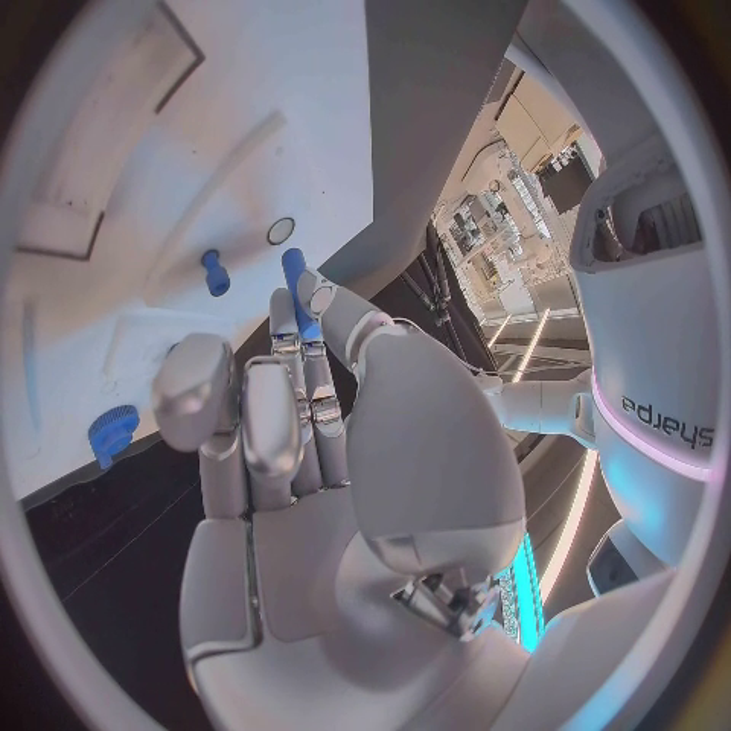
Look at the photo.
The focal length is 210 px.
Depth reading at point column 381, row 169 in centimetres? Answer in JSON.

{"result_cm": 14.6}

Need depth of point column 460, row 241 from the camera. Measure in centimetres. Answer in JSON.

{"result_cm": 317.6}

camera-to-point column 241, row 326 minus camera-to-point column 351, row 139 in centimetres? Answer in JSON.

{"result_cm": 10.2}

